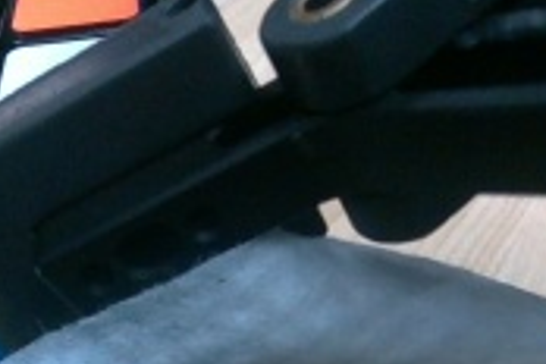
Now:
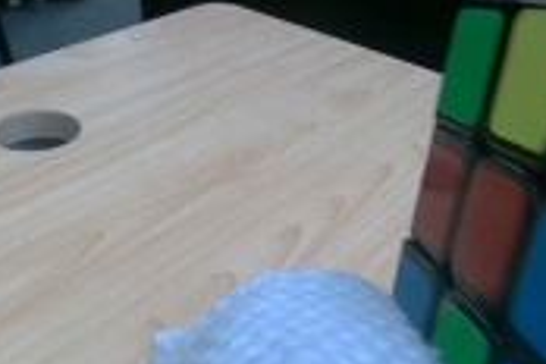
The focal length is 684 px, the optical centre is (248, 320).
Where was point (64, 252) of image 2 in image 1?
out of view
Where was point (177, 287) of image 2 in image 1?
out of view
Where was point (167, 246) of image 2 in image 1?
out of view
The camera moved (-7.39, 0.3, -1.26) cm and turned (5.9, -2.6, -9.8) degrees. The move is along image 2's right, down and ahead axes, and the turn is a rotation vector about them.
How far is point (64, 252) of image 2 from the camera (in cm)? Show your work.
In image 1: out of view, so can't triangulate
Depth ≈ 30.3 cm
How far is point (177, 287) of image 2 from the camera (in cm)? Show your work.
In image 1: out of view, so can't triangulate
Depth ≈ 29.0 cm
